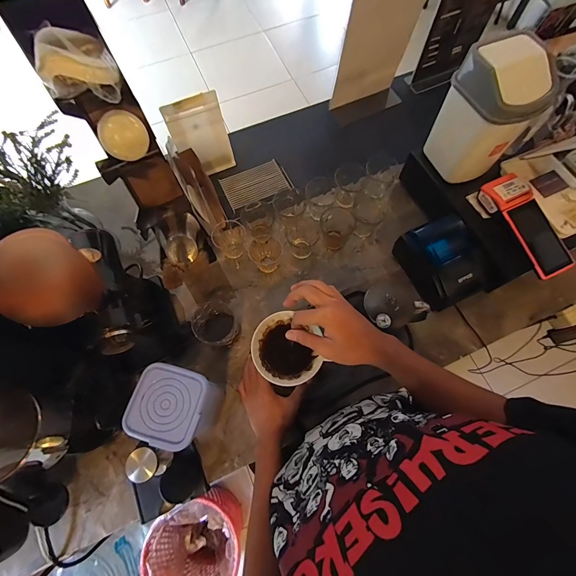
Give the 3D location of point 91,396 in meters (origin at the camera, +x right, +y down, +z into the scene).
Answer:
(-0.344, 0.190, 0.535)

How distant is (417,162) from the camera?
28.11 inches

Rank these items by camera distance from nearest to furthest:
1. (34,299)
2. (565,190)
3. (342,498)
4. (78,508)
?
(342,498) → (34,299) → (78,508) → (565,190)

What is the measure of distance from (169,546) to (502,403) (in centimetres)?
128.3

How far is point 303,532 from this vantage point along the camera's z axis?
0.28 m

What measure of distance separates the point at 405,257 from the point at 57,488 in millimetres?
735

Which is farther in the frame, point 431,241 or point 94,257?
point 431,241

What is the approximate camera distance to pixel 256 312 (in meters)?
0.69

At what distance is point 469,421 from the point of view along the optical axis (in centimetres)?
28.8

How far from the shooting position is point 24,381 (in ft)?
1.33

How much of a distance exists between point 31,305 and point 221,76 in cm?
247.4

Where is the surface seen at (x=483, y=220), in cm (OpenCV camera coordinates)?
(41.4, -14.2, 65.0)

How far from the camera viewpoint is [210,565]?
1181 millimetres

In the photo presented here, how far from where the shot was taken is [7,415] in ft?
1.22

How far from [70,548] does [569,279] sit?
1192mm

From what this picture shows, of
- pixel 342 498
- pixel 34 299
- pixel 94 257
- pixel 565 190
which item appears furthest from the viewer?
pixel 565 190

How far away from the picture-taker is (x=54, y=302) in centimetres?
38.4

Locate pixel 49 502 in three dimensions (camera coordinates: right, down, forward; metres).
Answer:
(-0.336, 0.302, 0.432)

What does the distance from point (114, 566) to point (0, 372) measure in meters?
1.04

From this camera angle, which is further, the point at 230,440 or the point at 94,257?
the point at 230,440

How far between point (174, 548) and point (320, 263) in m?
1.20

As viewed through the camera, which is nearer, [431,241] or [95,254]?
[95,254]

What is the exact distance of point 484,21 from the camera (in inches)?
32.66
